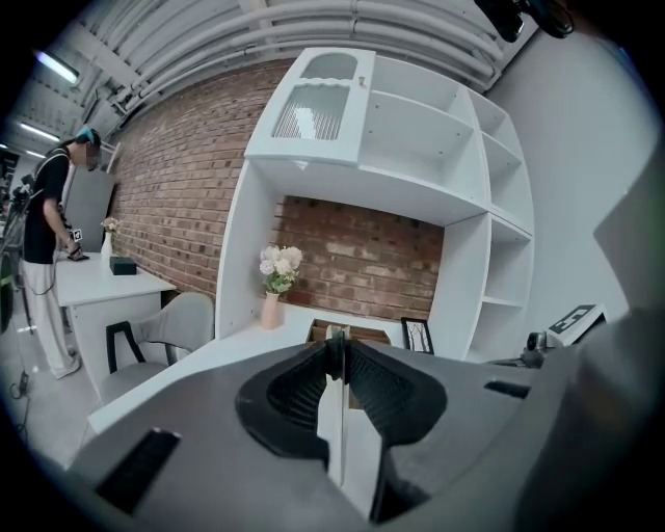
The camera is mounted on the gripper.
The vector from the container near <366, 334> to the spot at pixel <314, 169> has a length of 45.4cm.
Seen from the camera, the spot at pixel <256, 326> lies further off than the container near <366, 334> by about 11.1cm.
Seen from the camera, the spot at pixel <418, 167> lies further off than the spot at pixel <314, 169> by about 19.9cm.
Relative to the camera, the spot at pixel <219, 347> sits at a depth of 33.1cm.
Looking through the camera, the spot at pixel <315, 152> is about 32.3cm away.
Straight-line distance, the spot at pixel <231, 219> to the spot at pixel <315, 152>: 26.6cm.
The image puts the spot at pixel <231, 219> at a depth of 35.0cm.
